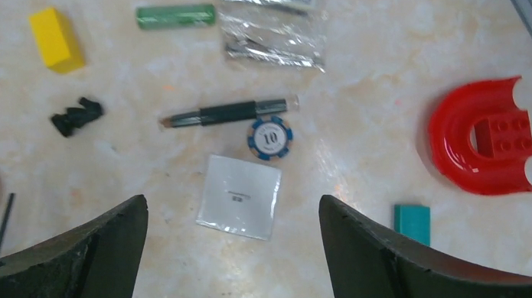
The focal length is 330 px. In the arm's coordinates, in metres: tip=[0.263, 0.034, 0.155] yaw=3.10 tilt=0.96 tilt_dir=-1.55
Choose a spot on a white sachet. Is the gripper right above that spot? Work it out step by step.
White sachet: pixel (239, 195)
Going straight down, the gripper lands at: (247, 195)
Offset right in the image ≈ -0.006 m
Offset up in the image ≈ -0.001 m
Image right, in the arm's axes = (cos(yaw), sin(yaw)) = (cos(3.10), sin(3.10)) = (-0.999, 0.042)
Image up, in the arm's axes = (-sin(yaw), cos(yaw)) = (-0.042, -0.999)
Move = offset right × image right + offset up × image up = -0.006 × (-0.999, 0.042) + (-0.001) × (-0.042, -0.999) = (0.006, 0.001) m
Goal = tip + move = (0.263, 0.034) + (0.006, 0.001) = (0.269, 0.035) m
Distance to move = √(0.006² + 0.001²) = 0.006 m
Lined up (within 0.02 m)? 0.006 < 0.02, so yes
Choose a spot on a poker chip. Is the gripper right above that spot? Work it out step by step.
Poker chip: pixel (270, 137)
Going straight down, the gripper lands at: (247, 195)
Offset right in the image ≈ 0.018 m
Offset up in the image ≈ 0.050 m
Image right, in the arm's axes = (cos(yaw), sin(yaw)) = (cos(3.10), sin(3.10)) = (-0.999, 0.042)
Image up, in the arm's axes = (-sin(yaw), cos(yaw)) = (-0.042, -0.999)
Move = offset right × image right + offset up × image up = 0.018 × (-0.999, 0.042) + 0.050 × (-0.042, -0.999) = (-0.020, -0.049) m
Goal = tip + move = (0.263, 0.034) + (-0.020, -0.049) = (0.243, -0.015) m
Distance to move = √((-0.020)² + (-0.049)²) = 0.053 m
Lined up (within 0.02 m)? 0.053 ≥ 0.02, so no
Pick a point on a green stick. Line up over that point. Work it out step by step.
Green stick: pixel (175, 15)
Going straight down, the gripper lands at: (247, 195)
Offset right in the image ≈ -0.066 m
Offset up in the image ≈ 0.155 m
Image right, in the arm's axes = (cos(yaw), sin(yaw)) = (cos(3.10), sin(3.10)) = (-0.999, 0.042)
Image up, in the arm's axes = (-sin(yaw), cos(yaw)) = (-0.042, -0.999)
Move = offset right × image right + offset up × image up = -0.066 × (-0.999, 0.042) + 0.155 × (-0.042, -0.999) = (0.059, -0.158) m
Goal = tip + move = (0.263, 0.034) + (0.059, -0.158) = (0.322, -0.124) m
Distance to move = √(0.059² + (-0.158)²) = 0.169 m
Already lined up (within 0.02 m)? 0.169 ≥ 0.02, so no
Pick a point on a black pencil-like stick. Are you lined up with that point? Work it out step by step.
Black pencil-like stick: pixel (231, 111)
Going straight down, the gripper lands at: (247, 195)
Offset right in the image ≈ -0.016 m
Offset up in the image ≈ 0.070 m
Image right, in the arm's axes = (cos(yaw), sin(yaw)) = (cos(3.10), sin(3.10)) = (-0.999, 0.042)
Image up, in the arm's axes = (-sin(yaw), cos(yaw)) = (-0.042, -0.999)
Move = offset right × image right + offset up × image up = -0.016 × (-0.999, 0.042) + 0.070 × (-0.042, -0.999) = (0.013, -0.071) m
Goal = tip + move = (0.263, 0.034) + (0.013, -0.071) = (0.276, -0.037) m
Distance to move = √(0.013² + (-0.071)²) = 0.072 m
Lined up (within 0.02 m)? 0.072 ≥ 0.02, so no
